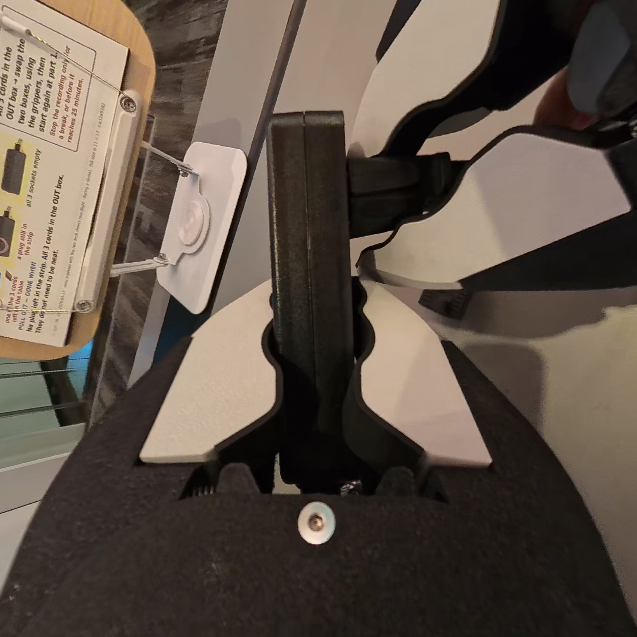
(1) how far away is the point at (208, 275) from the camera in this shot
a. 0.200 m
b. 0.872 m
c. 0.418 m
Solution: c
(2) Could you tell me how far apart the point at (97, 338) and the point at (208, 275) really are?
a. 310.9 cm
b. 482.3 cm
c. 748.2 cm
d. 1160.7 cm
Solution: a
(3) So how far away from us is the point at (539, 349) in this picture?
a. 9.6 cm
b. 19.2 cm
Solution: b
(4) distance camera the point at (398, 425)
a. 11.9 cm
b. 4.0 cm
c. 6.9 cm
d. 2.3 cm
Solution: c
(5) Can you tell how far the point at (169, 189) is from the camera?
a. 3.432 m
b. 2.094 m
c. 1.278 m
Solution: b
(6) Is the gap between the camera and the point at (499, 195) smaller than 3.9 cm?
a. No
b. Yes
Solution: a
